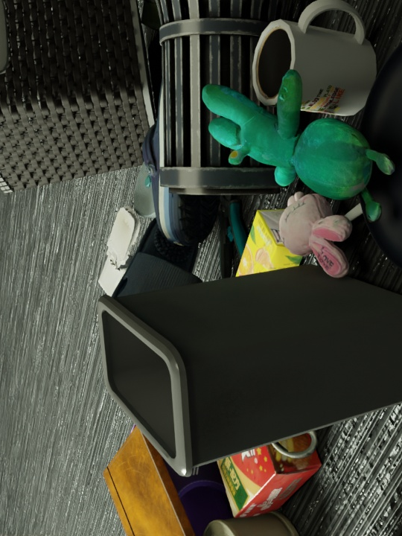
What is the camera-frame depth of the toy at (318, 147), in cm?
59.7
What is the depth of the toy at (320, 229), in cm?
64.9
